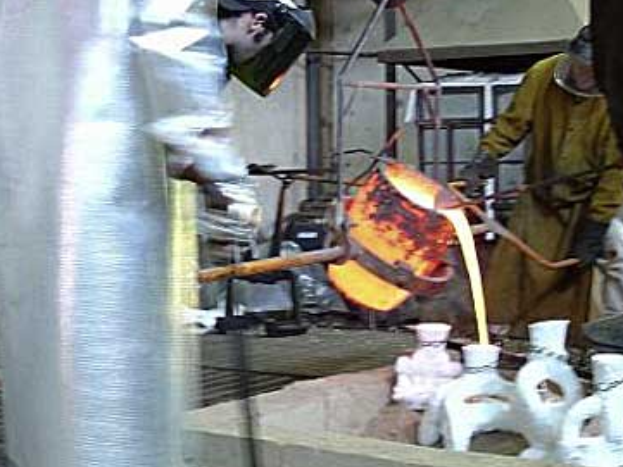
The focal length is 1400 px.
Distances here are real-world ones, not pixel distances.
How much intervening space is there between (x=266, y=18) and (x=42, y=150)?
618mm

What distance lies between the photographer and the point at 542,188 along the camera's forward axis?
5.98m

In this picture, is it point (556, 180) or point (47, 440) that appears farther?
point (556, 180)

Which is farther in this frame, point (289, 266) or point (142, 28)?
point (289, 266)

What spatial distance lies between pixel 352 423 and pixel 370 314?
299 cm

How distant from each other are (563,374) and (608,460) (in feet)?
2.23

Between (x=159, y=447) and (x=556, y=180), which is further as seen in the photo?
(x=556, y=180)

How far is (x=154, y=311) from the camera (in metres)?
2.66

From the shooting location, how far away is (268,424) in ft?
14.5

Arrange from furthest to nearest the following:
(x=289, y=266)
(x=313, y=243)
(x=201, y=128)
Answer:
1. (x=313, y=243)
2. (x=289, y=266)
3. (x=201, y=128)

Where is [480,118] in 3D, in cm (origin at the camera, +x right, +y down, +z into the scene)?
(122, -83, 1008)

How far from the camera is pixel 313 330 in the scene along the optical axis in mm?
7236

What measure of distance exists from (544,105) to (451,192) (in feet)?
3.63

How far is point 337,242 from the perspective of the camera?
181 inches

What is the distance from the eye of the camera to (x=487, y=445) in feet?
16.0

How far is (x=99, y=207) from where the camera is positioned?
8.53 feet

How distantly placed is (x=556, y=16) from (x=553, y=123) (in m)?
2.77

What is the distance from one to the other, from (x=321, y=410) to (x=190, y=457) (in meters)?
2.10

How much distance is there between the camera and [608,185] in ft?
18.7

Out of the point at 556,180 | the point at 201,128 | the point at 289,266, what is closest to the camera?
the point at 201,128

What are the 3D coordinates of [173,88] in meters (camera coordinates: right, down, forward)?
(-0.25, -0.26, 2.54)

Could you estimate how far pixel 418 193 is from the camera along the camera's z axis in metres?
4.91

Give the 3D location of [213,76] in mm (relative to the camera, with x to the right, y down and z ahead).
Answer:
(-178, -285, 2554)
